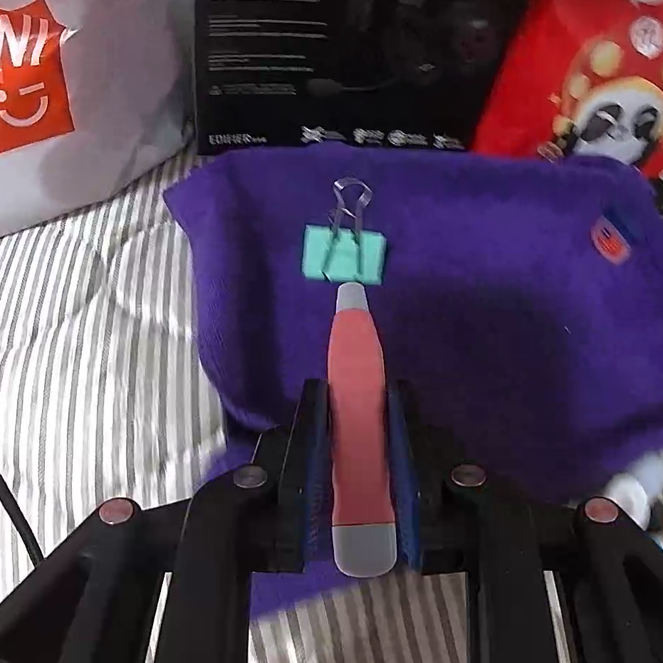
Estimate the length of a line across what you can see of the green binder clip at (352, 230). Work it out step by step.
Real size ≈ 3.9 cm
Endpoints: (307, 226), (381, 234)
Size in pixels = √((381 - 307)² + (234 - 226)²) = 74 px
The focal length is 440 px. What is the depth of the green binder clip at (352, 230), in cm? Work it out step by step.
Depth = focal length · real size / size in pixels = 440 · 3.9 / 74 = 23.2 cm
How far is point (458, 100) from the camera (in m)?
0.289
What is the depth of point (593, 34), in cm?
23.6
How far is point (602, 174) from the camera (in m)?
0.302
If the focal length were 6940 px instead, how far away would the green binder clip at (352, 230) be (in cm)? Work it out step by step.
Depth = focal length · real size / size in pixels = 6940 · 3.9 / 74 = 365.8 cm
